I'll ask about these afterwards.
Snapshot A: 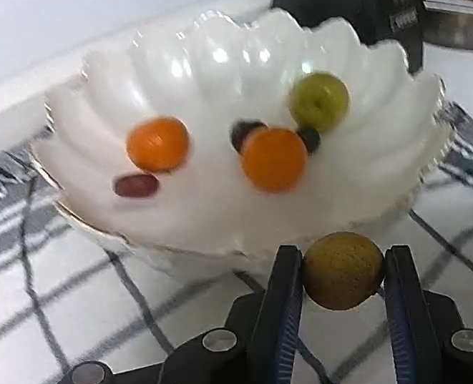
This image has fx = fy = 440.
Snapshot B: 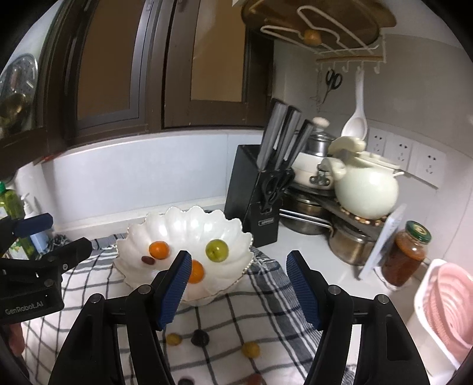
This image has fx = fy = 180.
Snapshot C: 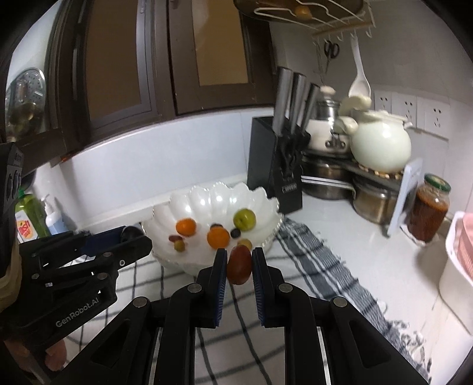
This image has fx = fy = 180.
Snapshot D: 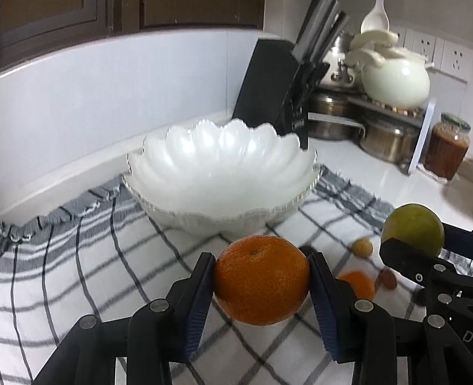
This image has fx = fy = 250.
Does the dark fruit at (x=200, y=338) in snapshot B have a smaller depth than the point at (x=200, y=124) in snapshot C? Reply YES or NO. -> YES
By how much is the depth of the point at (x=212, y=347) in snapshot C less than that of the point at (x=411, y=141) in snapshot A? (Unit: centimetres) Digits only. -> 10.2
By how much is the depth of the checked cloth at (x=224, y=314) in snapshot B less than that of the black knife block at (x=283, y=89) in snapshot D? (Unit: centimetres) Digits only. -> 13.7
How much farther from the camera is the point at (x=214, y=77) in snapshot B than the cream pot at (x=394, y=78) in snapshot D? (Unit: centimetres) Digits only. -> 7.8
